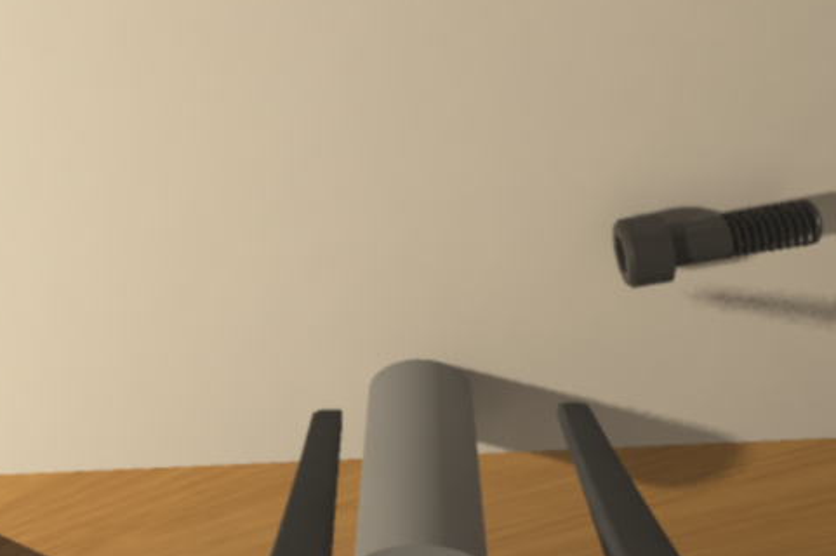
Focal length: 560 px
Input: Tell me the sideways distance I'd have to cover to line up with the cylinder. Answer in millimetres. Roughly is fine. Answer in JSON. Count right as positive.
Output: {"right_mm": -2}
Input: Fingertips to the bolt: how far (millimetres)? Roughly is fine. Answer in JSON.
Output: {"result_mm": 81}
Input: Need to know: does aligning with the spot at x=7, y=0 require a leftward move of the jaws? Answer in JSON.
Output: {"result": true}
